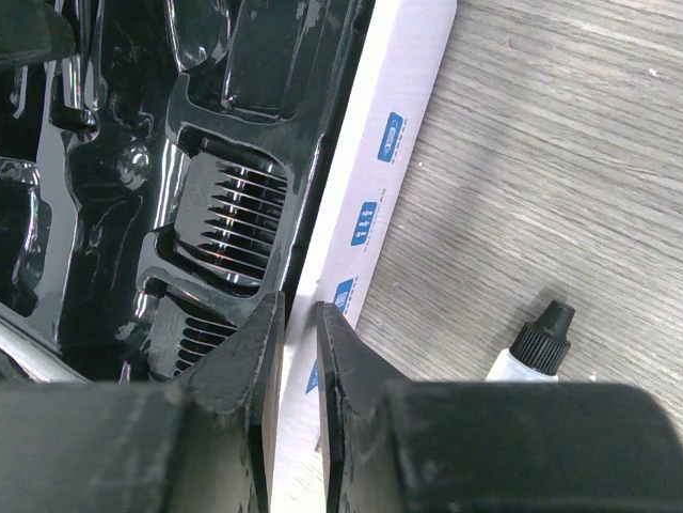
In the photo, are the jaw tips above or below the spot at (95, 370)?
Above.
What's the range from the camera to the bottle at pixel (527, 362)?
Approximately 0.156 m.
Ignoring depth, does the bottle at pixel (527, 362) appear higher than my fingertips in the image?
No.
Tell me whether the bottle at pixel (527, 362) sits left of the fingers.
No.
